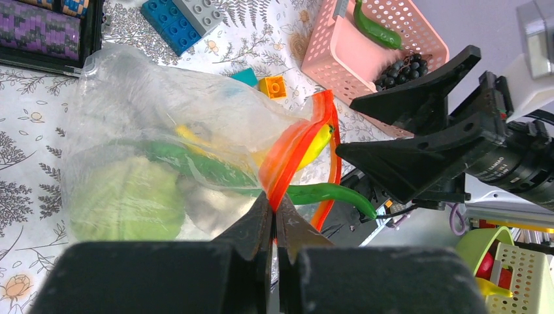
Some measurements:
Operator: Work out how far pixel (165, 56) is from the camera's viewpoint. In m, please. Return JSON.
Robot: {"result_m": 0.340}
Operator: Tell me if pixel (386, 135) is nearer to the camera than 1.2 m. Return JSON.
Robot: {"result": true}
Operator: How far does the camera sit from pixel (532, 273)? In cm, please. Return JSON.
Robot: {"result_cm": 61.5}
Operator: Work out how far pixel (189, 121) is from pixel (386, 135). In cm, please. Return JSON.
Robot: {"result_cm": 42.0}
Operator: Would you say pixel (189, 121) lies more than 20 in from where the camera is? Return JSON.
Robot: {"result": false}
